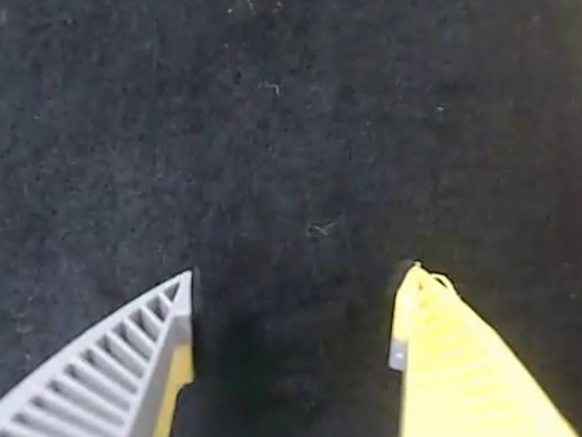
Of the point at x=85, y=433 and the point at x=184, y=428, the camera is farther from the point at x=184, y=428.
The Euclidean distance from the point at x=572, y=250 to the point at x=132, y=344 measures 8.3 centimeters.
As far as I can tell, the point at x=132, y=344 is 10.6 centimeters from the camera.
The distance separating the point at x=88, y=40 and the point at x=181, y=192 is roughly 3.7 centimeters.
Measured in 3D, the distance from the point at x=85, y=433 to the point at x=184, y=428 is 4.8 centimeters.
The z-distance from the camera to the point at x=187, y=193 is 13.3 centimeters.
